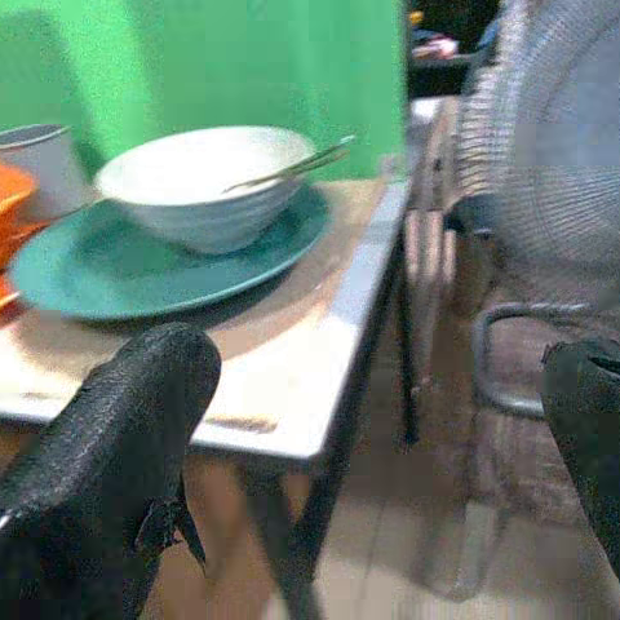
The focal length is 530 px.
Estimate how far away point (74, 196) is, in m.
0.541
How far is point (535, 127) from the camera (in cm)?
51.4
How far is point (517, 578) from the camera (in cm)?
85.6
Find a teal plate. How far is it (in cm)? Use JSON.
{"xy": [94, 268], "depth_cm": 39.8}
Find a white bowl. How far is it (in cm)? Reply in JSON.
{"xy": [169, 181], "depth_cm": 44.8}
